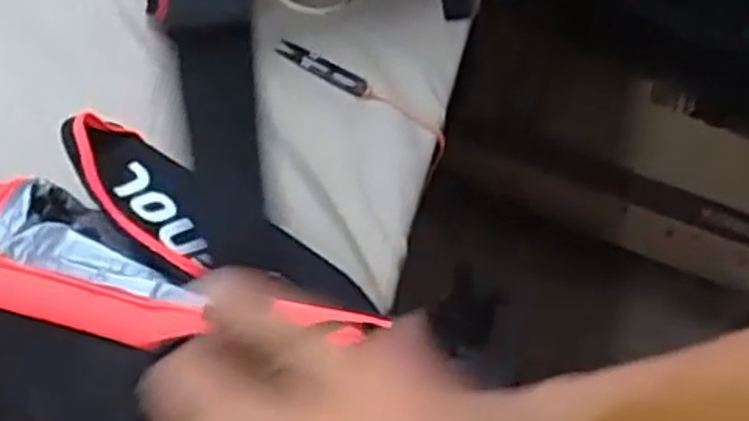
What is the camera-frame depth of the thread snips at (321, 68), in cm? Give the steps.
Edge pixels: (276, 45), (369, 92)
True size across the view ≈ 10.1 cm
Apparent size = √((369 − 276)² + (92 − 45)²) = 104 px
Focal length ≈ 890 px
Depth = focal length × true size ÷ apparent size = 890 × 10.1 ÷ 104 = 86.4 cm
